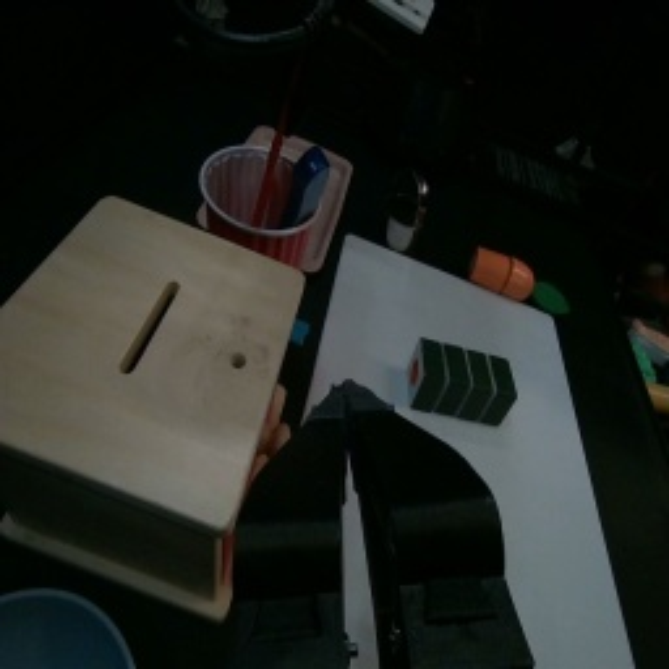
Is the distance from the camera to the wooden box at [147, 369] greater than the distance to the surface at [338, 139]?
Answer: No
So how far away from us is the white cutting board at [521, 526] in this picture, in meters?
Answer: In camera coordinates, the white cutting board at [521, 526] has a depth of 0.354 m.
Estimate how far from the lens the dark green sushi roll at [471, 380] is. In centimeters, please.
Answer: From the viewpoint of this photo, the dark green sushi roll at [471, 380] is 37.6 cm away.
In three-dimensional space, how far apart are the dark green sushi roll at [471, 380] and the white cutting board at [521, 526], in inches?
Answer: Measured point to point, the dark green sushi roll at [471, 380] and the white cutting board at [521, 526] are 4.1 in apart.
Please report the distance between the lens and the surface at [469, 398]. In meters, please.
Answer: The surface at [469, 398] lies at roughly 0.383 m from the camera.
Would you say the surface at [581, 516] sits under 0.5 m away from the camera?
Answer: Yes
